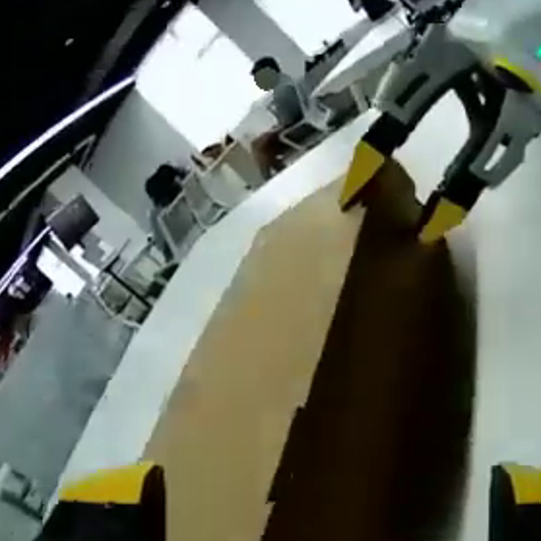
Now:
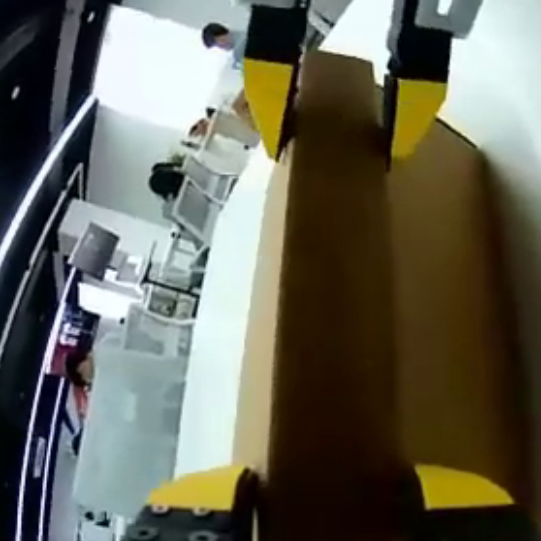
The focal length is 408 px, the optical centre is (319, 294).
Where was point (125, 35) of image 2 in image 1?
[186, 35]
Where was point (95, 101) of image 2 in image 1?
[132, 84]
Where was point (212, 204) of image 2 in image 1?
[196, 226]
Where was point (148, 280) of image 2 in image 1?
[109, 270]
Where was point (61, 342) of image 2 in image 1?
[8, 291]
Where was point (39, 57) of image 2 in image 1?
[103, 19]
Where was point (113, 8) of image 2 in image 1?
[188, 5]
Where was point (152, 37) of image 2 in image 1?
[208, 48]
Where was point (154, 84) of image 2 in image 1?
[190, 92]
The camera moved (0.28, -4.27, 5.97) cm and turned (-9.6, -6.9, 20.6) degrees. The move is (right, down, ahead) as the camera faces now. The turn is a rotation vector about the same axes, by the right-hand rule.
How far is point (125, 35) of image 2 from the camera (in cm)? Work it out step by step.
Same point in image 1: (186, 35)
Lens distortion: too large to triangulate
Estimated depth ≈ 431.7 cm
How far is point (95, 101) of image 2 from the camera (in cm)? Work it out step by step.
Same point in image 1: (132, 84)
Lens distortion: too large to triangulate
Estimated depth ≈ 499.0 cm
